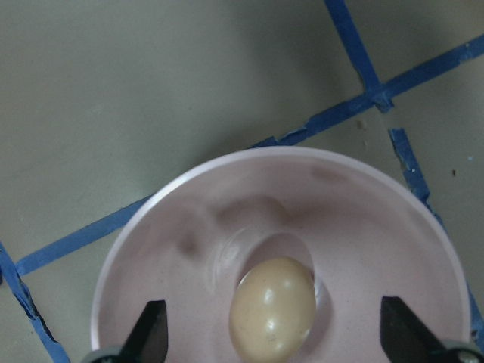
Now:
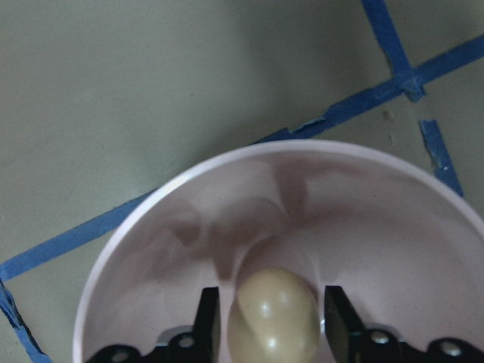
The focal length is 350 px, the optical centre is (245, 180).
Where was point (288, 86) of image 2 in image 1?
[274, 100]
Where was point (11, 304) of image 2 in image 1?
[28, 297]
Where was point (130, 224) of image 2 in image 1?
[139, 218]
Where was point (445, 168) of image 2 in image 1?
[413, 170]
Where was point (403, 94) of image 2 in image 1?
[374, 107]
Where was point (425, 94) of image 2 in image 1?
[393, 106]
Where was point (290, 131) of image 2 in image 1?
[277, 139]
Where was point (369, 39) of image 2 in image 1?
[343, 59]
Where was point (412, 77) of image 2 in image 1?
[381, 91]
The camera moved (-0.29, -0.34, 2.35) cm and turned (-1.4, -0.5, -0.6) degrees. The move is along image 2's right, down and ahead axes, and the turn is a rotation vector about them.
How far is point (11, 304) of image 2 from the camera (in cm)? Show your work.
In image 1: (28, 297)
Lens distortion: small
Without the rotation = (28, 297) rotated by (1.4, 0.5, 0.6) degrees = (33, 285)
Shift in x = 33 - 11 = 22 px
Pixels from centre = 33 - 245 = -212 px
Depth = (focal length * move right - pixels from centre * move ahead) / shift = (350 * (-0.29) - (-212) * 2.35) / 22 = (-101.5 - (-498.2)) / 22 = 396.7 / 22 = 18.0 cm
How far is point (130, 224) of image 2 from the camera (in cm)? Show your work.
In image 1: (139, 218)
Lens distortion: small
Without the rotation = (139, 218) rotated by (1.4, 0.5, 0.6) degrees = (142, 208)
Shift in y = 208 - 224 = -16 px
Pixels from centre = 208 - 180 = 28 px
Depth = (focal length * move down - pixels from centre * move ahead) / shift = (350 * (-0.34) - 28 * 2.35) / (-16) = (-119 - 65.8) / (-16) = -184.8 / (-16) = 11.6 cm
